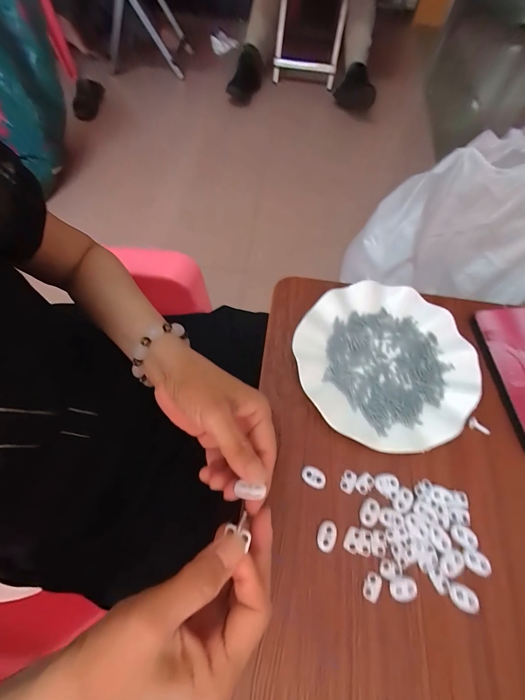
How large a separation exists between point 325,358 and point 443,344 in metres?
0.134

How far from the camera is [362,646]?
0.817ft

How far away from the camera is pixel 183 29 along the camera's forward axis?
144.2 centimetres

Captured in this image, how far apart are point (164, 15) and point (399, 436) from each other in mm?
2013

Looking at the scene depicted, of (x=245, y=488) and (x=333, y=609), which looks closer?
(x=245, y=488)

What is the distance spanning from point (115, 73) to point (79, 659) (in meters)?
1.917

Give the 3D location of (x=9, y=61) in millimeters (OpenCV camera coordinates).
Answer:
(-707, -808, 847)

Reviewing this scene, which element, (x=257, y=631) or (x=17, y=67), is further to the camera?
(x=17, y=67)

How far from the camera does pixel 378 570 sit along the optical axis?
26.4 centimetres

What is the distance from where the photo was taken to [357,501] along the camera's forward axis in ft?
0.933

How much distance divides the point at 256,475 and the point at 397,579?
164 millimetres

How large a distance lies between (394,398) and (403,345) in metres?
0.069

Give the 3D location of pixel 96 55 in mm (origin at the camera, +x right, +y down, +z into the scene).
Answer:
(-753, -1339, 1374)

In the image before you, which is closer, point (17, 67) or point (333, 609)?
point (333, 609)

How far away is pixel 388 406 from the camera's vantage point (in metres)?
0.311

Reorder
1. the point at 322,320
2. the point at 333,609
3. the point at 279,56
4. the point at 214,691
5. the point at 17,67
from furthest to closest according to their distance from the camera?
the point at 279,56, the point at 17,67, the point at 322,320, the point at 333,609, the point at 214,691

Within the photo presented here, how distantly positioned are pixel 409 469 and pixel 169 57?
1.831 meters

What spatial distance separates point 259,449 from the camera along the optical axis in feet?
0.772

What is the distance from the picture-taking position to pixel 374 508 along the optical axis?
28.0 cm

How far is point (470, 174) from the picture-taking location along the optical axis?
0.522 meters

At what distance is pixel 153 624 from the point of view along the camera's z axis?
0.518 feet

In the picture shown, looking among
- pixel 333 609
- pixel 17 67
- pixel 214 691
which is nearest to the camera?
pixel 214 691

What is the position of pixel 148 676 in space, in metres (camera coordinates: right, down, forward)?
(-0.059, 0.169, 0.156)
